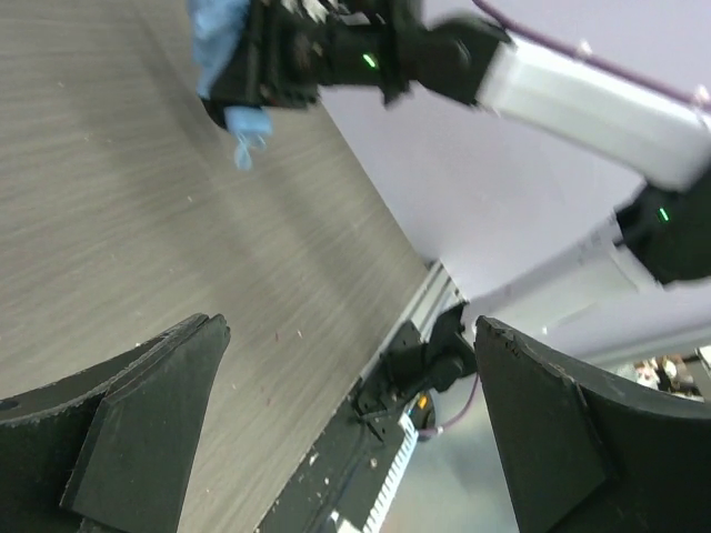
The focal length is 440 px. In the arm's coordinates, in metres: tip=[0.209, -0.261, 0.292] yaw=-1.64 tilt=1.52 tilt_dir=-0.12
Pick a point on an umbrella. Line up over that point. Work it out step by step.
Umbrella: at (222, 44)
Going straight down, the gripper lands at: (73, 455)
Error right in the picture ≈ -0.027 m (as if seen from straight overhead; perspective puts the point's pixel right of the landing spot)
Error up in the picture ≈ 0.350 m
Picture right, in the arm's axes = (cos(yaw), sin(yaw)) = (cos(-1.64), sin(-1.64)) = (-0.069, -0.998)
Picture up, in the arm's axes = (-sin(yaw), cos(yaw)) = (0.998, -0.069)
Move = error right × picture right + error up × picture up = -0.027 × (-0.069, -0.998) + 0.350 × (0.998, -0.069) = (0.351, 0.003) m
Target = tip + move = (0.209, -0.261) + (0.351, 0.003) = (0.560, -0.258) m
Distance to move = √(0.351² + 0.003²) = 0.351 m
Lined up before moving (within 0.02 m)? 0.351 ≥ 0.02, so no
